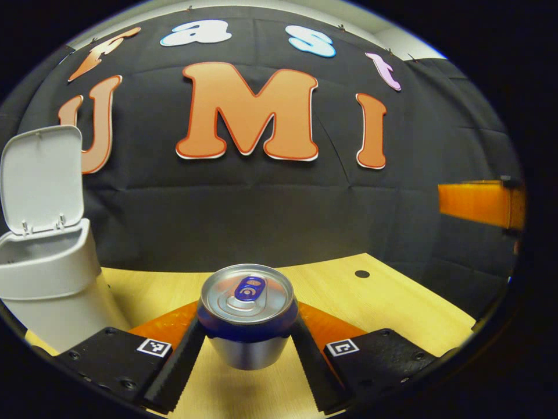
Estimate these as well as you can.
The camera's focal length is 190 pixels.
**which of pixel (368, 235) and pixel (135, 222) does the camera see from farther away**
It would be pixel (368, 235).

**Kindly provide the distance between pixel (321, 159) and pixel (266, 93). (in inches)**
Estimated: 10.3 inches.

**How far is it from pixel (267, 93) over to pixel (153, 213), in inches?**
Approximately 19.2 inches.

